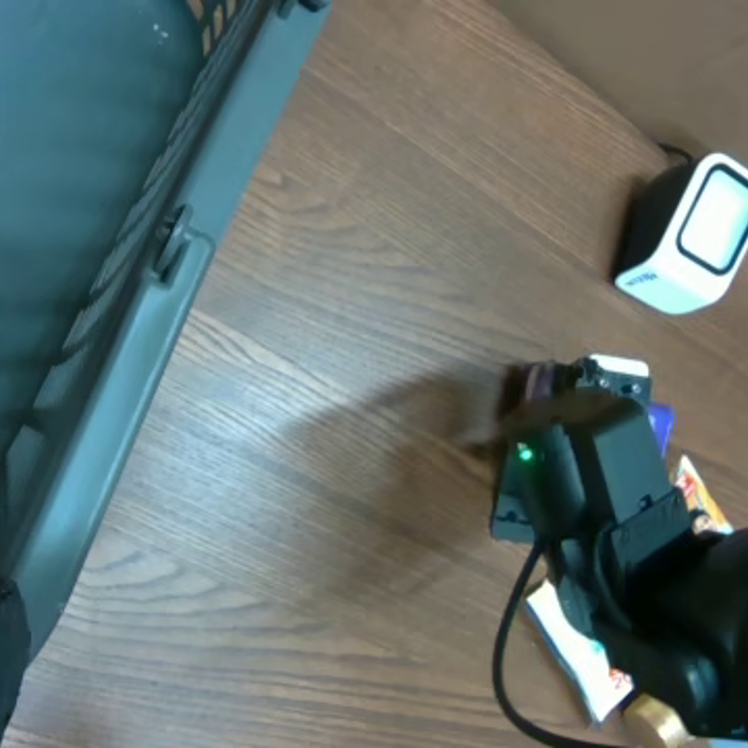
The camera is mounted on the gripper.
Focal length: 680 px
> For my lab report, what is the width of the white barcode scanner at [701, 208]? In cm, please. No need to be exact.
11
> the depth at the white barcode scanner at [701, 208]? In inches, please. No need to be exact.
23
